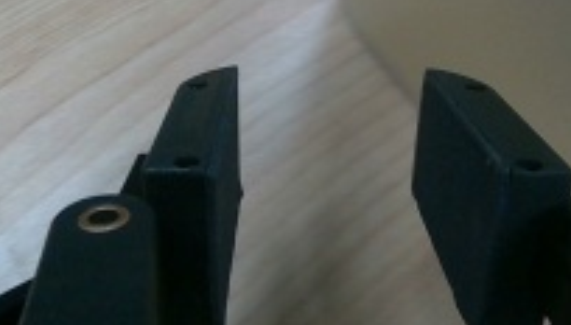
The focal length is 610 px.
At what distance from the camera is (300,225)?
135 millimetres

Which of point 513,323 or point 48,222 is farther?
point 48,222

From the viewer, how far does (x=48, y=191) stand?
0.445 feet

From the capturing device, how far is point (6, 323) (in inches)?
2.71

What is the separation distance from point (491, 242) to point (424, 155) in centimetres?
2.6

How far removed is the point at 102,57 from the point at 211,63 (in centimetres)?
2.7

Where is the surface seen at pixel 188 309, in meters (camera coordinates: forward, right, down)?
(0.083, -0.013, 0.019)

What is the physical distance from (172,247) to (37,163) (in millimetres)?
73

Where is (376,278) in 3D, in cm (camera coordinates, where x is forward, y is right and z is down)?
(13.2, 1.9, 2.4)

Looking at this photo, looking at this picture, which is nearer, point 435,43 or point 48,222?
point 48,222

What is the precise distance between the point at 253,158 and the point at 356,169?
2.4 cm

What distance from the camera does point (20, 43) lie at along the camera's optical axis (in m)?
0.149

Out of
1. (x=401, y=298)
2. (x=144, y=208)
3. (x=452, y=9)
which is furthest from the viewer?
(x=452, y=9)

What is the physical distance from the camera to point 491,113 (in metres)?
0.088

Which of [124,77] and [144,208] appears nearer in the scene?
[144,208]

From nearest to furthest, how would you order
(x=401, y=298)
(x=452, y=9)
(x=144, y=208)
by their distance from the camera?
(x=144, y=208) < (x=401, y=298) < (x=452, y=9)

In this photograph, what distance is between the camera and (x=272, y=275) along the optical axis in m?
0.131

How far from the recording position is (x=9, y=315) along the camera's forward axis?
0.227 feet

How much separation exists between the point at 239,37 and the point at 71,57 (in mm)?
42

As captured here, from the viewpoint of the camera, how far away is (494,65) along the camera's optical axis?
145 millimetres

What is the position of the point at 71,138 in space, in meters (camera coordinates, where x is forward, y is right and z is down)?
(0.141, -0.050, -0.006)

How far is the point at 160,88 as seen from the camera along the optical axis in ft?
0.483
